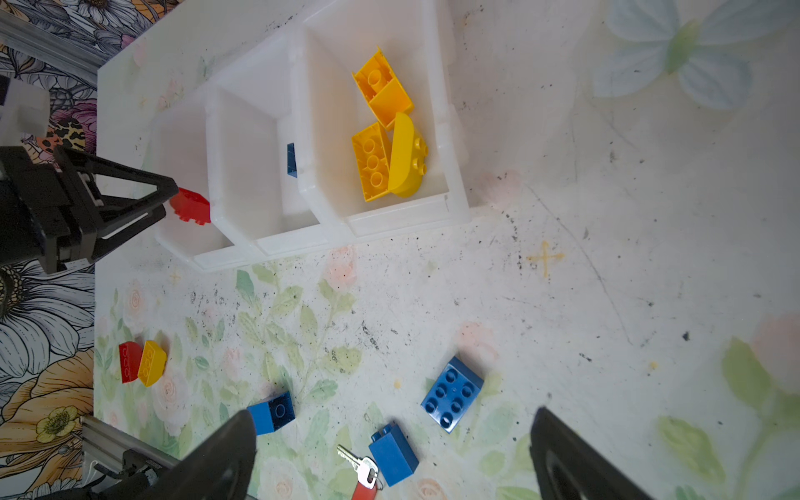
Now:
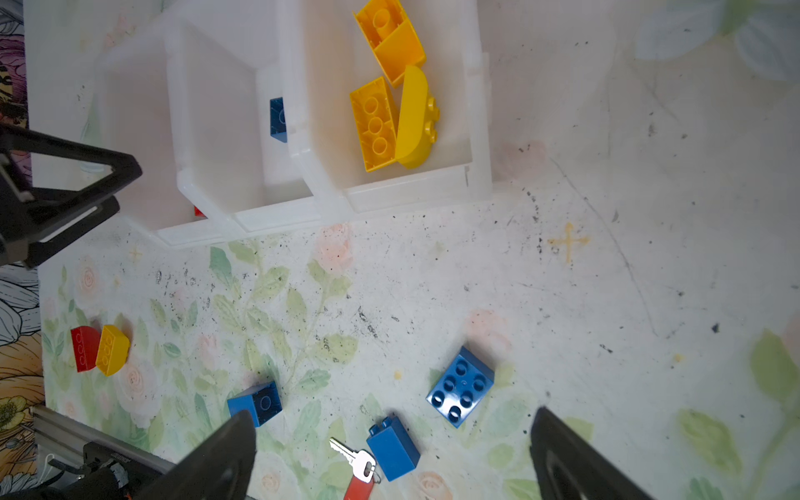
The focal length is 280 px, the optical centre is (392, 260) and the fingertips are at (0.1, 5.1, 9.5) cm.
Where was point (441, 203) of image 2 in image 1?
[431, 226]
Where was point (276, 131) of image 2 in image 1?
[292, 170]
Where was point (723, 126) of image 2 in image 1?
[676, 151]
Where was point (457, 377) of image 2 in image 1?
[447, 384]
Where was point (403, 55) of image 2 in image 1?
[393, 105]
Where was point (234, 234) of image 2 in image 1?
[256, 258]
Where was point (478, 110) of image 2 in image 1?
[446, 150]
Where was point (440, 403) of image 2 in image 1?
[433, 409]
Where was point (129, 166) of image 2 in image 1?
[170, 186]
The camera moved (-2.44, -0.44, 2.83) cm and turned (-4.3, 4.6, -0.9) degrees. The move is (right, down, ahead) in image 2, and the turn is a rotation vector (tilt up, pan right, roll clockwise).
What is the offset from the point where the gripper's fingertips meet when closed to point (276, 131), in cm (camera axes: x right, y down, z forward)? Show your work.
Same point in image 1: (292, 170)
Lens distortion: small
Corrected for the turn = (292, 170) rotated by (4.3, -4.6, 0.9) degrees = (264, 141)
Parallax in x = 264 − 276 = -12 px
Pixels from centre = 264 − 392 = -128 px
Depth = (focal length × move right − pixels from centre × move ahead) / parallax = (280 × (-2.44) − (-128) × 2.83) / (-12) = (-683.2 − (-362.24)) / (-12) = -320.96 / (-12) = 26.7 cm
Right of the camera ≈ -11.1 cm
Down from the camera ≈ -11.5 cm
From the fingertips = (right, down, depth) − fingertips = (-11.1, -11.5, 26.7) − (0.1, 5.1, 9.5) = (-11.2, -16.6, 17.2) cm
If I closed now, would that point be between the fingertips? no
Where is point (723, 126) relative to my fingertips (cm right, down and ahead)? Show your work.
Same point in image 1: (676, 151)
Lens distortion: small
Corrected for the turn = (676, 151) rotated by (4.3, -4.6, 0.9) degrees = (643, 139)
Parallax in x = 643 − 723 = -80 px
Pixels from centre = 643 − 392 = 251 px
Depth = (focal length × move right − pixels from centre × move ahead) / parallax = (280 × (-2.44) − 251 × 2.83) / (-80) = (-683.2 − 710.33) / (-80) = -1393.53 / (-80) = 17.4 cm
Right of the camera ≈ 20.6 cm
Down from the camera ≈ -7.8 cm
From the fingertips = (right, down, depth) − fingertips = (20.6, -7.8, 17.4) − (0.1, 5.1, 9.5) = (20.5, -12.9, 7.9) cm
If I closed now, would that point be between the fingertips? no
